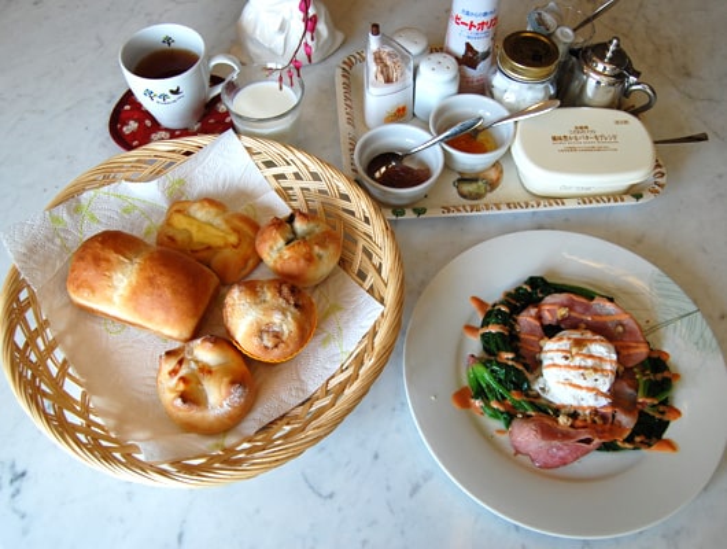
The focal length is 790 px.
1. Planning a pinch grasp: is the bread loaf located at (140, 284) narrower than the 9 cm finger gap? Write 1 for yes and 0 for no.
1
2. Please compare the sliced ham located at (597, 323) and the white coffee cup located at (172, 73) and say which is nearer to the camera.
The sliced ham is closer.
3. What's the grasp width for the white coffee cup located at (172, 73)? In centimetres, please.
Probably around 8 cm.
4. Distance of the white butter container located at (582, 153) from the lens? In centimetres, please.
Somewhere near 75 cm.
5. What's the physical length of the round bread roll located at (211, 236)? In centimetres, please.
I'd put the round bread roll located at (211, 236) at 9 cm.
